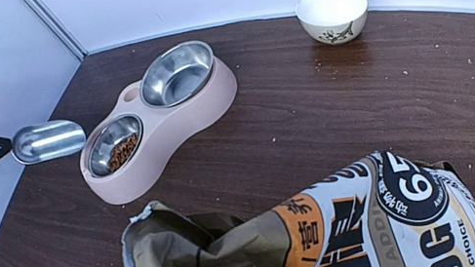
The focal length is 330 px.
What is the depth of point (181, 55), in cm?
53.7
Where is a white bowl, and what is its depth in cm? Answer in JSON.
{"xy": [331, 12], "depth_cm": 48.7}
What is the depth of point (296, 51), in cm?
51.9
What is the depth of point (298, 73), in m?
0.493
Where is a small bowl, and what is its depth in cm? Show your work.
Pixel: (180, 72)
Edges: (141, 99), (212, 52)
Apparent size = √((212 − 141)² + (99 − 52)²) = 85 px
True size ≈ 13.8 cm
Depth = focal length × true size / apparent size = 330 × 13.8 / 85 = 53.6 cm
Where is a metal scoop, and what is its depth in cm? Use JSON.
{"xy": [44, 141], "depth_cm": 43.6}
